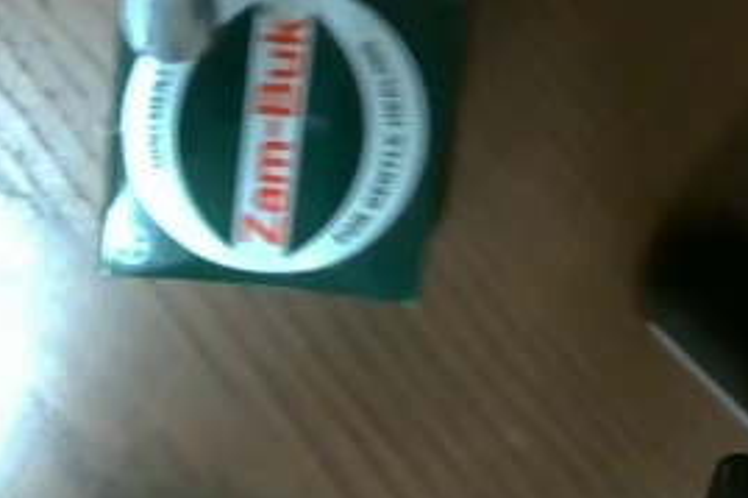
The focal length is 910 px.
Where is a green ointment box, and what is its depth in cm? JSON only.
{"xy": [279, 154], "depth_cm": 16.7}
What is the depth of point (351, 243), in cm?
17.1
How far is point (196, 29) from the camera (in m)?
0.162
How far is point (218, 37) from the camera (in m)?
0.163
